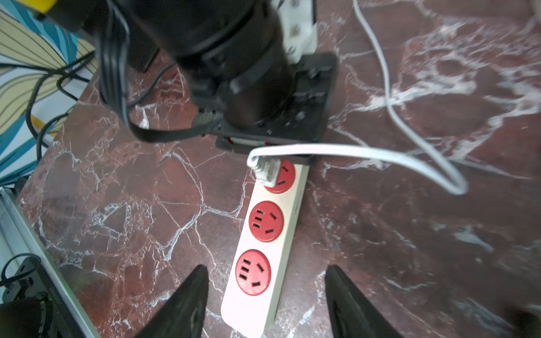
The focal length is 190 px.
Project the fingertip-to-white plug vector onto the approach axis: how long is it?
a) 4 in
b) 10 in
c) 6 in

a

